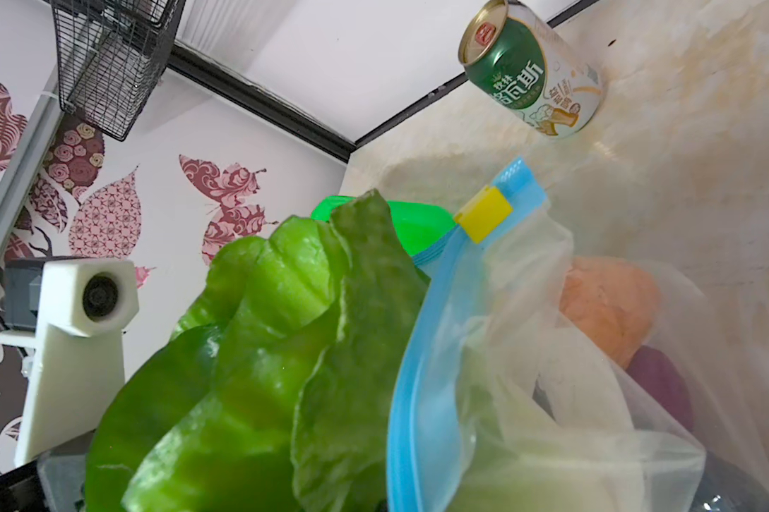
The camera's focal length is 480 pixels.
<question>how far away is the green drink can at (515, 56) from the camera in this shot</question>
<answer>35.2cm from the camera.</answer>
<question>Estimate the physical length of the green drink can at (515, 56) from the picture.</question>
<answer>12.0cm or so.</answer>
